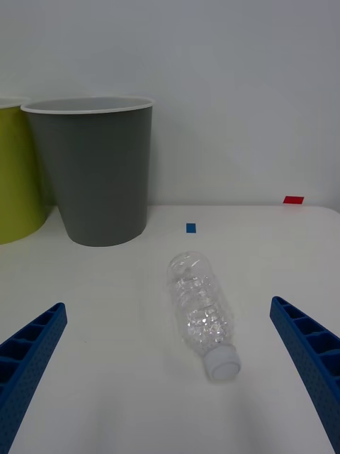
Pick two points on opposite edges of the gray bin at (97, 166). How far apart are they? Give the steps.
Physical span ~ 28.2 cm
Edges: (86, 98), (90, 245)
Span in pixels = sqrt((90 - 86)**2 + (245 - 98)**2) = 147 px
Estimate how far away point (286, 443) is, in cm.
23.8
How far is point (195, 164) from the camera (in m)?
0.602
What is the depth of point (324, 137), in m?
0.568
